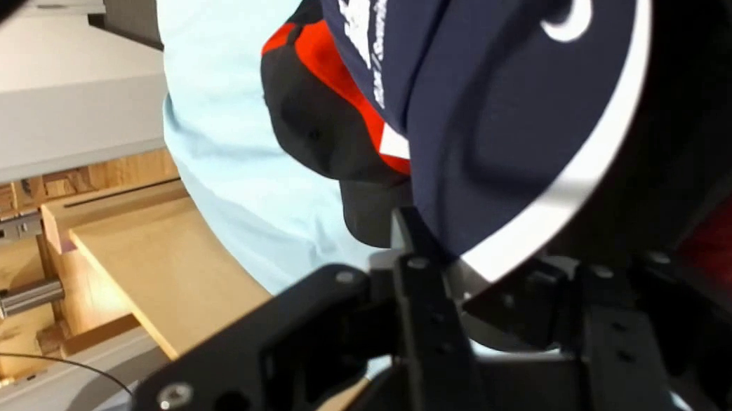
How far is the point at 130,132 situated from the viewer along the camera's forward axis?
1460mm

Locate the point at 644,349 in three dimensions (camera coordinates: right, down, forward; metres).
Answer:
(0.048, 0.025, 0.092)

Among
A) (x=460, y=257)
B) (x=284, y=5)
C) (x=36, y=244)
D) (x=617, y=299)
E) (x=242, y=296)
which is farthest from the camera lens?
(x=36, y=244)

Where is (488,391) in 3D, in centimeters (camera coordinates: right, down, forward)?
(2.0, 3.1, 8.8)

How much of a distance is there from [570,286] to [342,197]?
0.371m

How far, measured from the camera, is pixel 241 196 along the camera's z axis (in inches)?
27.02

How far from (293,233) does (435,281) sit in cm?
50.6

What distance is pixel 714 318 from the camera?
0.359ft

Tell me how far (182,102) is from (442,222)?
0.694 metres

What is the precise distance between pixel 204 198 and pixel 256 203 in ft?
0.500

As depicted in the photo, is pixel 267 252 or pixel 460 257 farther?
pixel 267 252

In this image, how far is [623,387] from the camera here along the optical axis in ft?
0.266

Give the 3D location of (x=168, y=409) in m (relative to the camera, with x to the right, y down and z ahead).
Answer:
(-0.031, 0.033, 0.081)

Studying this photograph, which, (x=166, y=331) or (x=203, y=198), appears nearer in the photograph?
(x=166, y=331)

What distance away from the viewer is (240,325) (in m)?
0.103

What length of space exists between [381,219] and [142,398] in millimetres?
369

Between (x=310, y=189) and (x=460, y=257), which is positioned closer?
(x=460, y=257)

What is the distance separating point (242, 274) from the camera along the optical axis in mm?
709

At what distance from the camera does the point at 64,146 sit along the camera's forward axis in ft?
4.432

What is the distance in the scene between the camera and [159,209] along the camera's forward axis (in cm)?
81.2

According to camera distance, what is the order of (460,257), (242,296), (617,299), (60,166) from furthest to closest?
(60,166) > (242,296) > (460,257) > (617,299)

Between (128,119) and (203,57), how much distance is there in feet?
2.973

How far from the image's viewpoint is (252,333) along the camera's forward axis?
0.100 m
